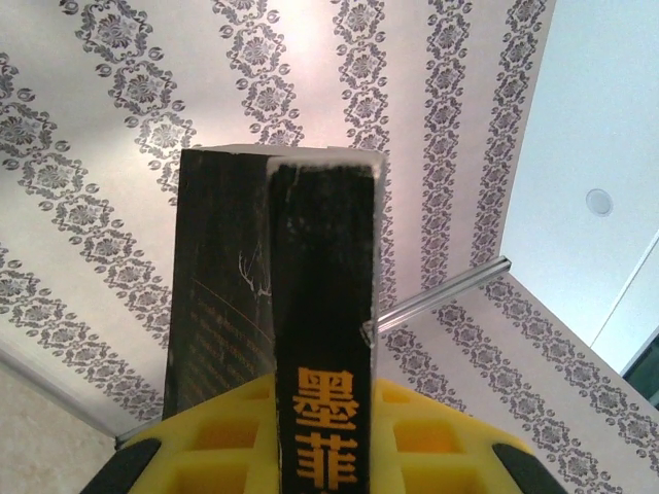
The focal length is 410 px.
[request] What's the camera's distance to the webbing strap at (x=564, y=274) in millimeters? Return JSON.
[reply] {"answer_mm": null}
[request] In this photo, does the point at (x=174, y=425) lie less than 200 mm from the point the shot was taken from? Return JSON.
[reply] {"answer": true}
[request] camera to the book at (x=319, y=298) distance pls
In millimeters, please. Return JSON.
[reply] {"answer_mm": 54}
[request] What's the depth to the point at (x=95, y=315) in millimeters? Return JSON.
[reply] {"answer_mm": 611}
